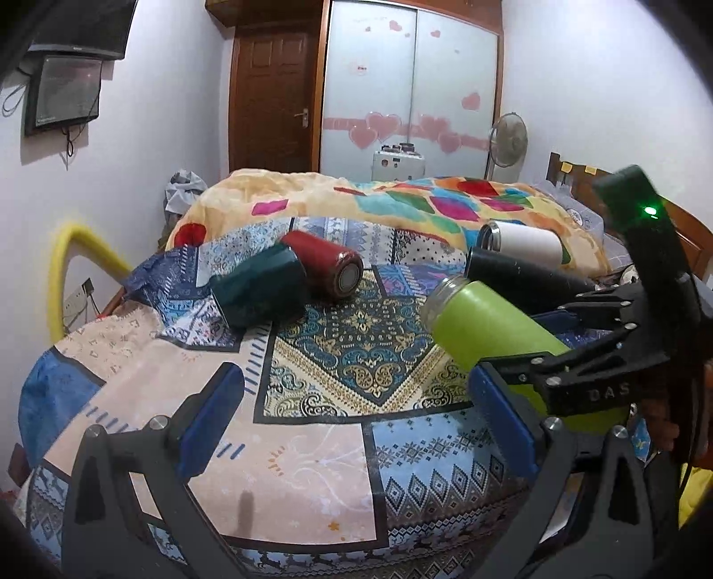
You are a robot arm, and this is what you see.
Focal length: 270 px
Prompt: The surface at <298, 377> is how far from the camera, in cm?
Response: around 21.0 centimeters

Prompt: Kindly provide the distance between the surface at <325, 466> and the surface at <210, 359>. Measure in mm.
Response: around 142 millimeters

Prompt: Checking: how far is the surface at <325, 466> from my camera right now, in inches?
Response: around 5.7 inches

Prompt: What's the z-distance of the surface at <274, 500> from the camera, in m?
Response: around 0.120 meters

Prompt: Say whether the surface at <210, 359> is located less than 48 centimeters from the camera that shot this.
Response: yes

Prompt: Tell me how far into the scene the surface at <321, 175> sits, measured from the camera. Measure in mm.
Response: around 1069 millimeters

